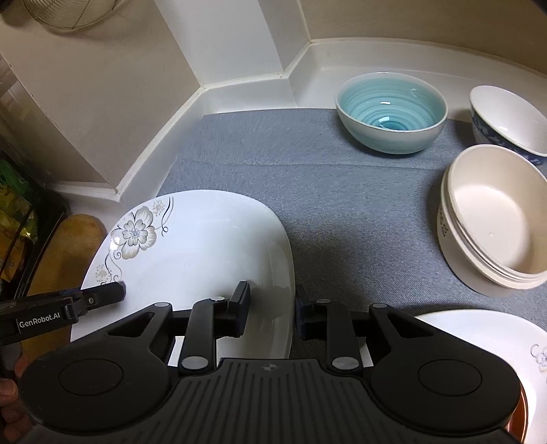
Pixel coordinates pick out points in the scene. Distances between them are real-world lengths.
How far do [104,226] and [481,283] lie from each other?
45.6 cm

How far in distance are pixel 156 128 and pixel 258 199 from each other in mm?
191

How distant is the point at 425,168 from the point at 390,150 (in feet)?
0.136

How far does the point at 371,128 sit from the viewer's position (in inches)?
8.05

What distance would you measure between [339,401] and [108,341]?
0.209 ft

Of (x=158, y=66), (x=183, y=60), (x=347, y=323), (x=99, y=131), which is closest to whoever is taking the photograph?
(x=347, y=323)

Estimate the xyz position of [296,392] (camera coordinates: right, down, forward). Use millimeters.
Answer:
(5, 36, 48)

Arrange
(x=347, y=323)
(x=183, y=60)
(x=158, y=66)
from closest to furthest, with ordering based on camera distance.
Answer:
1. (x=347, y=323)
2. (x=158, y=66)
3. (x=183, y=60)

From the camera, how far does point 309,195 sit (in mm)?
246

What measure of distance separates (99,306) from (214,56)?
13.74 inches

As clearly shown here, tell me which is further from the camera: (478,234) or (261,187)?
(261,187)

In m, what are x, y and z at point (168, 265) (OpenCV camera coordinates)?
(-0.082, 0.030, 0.190)

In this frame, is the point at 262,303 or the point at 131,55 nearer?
the point at 262,303

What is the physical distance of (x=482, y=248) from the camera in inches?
4.77

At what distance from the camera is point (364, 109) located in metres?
0.257

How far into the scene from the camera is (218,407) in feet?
0.138

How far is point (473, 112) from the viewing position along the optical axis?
178mm

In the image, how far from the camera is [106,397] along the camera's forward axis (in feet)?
0.124

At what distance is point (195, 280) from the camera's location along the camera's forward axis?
0.179 m

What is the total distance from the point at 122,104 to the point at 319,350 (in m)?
0.338

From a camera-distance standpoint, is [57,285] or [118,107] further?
[57,285]

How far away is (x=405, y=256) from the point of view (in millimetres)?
187

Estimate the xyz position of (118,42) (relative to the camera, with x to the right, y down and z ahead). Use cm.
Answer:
(-19.1, -23.1, 21.1)
